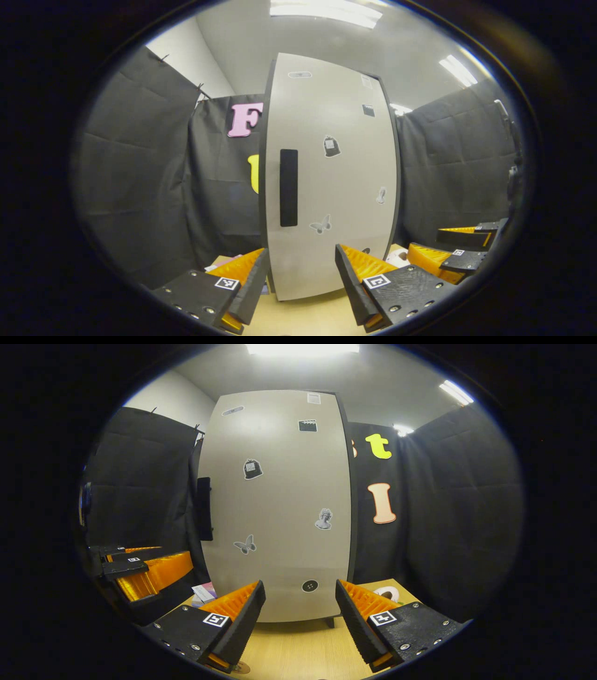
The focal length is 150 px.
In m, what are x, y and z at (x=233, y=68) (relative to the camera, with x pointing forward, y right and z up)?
(1.880, -1.147, 2.041)

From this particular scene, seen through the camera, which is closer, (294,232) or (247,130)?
(294,232)

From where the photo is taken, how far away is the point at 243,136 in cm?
102.8

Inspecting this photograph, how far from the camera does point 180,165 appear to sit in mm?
819

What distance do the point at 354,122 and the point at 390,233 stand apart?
1.313 ft

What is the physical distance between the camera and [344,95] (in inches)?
15.13

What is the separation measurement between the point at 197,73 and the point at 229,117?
4.070 feet

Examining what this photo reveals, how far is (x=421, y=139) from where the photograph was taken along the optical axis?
950 millimetres

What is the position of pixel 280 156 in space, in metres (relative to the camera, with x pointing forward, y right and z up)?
(0.341, -0.039, 0.035)

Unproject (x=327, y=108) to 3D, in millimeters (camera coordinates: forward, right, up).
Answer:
(370, 78, 191)

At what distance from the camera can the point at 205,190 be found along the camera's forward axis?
85.7cm

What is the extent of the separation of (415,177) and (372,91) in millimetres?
953

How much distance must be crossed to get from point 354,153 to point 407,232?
42.05 inches

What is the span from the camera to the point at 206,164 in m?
0.904

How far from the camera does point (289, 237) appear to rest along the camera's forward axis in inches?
12.84

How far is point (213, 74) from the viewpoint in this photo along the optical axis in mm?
1627

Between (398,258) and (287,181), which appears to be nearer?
(287,181)

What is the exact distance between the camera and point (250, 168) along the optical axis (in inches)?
38.63

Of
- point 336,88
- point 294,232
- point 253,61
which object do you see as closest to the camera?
point 294,232

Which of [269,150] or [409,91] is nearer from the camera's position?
[269,150]

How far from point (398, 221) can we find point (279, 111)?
1.196 m

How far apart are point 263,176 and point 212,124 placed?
3.265 ft

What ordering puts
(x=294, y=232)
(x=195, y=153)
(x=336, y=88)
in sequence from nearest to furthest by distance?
(x=294, y=232) → (x=336, y=88) → (x=195, y=153)
